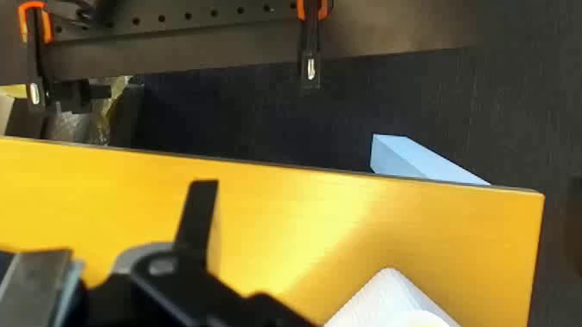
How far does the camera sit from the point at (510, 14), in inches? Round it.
54 inches.
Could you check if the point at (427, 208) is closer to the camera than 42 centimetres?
No.
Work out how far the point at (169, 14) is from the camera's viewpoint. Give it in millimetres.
604 millimetres.
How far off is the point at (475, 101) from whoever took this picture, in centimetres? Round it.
138 centimetres.
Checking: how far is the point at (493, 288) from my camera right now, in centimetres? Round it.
70 centimetres.
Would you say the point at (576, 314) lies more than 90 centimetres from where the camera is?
Yes.
